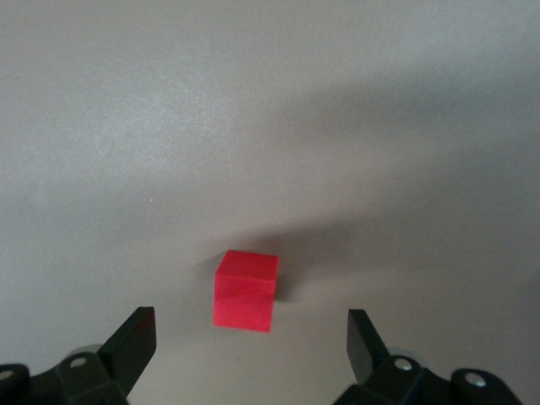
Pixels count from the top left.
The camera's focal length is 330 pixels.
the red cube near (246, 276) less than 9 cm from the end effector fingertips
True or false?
True.

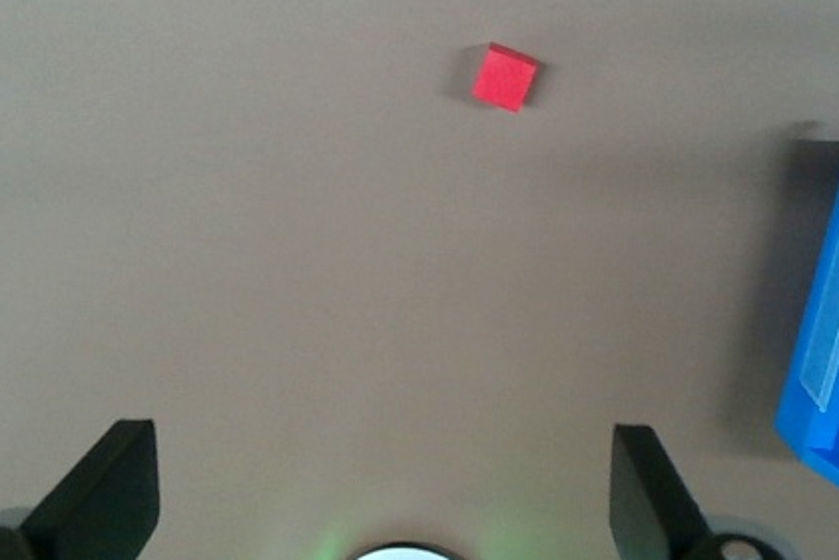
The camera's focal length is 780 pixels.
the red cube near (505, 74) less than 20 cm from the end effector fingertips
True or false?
False.

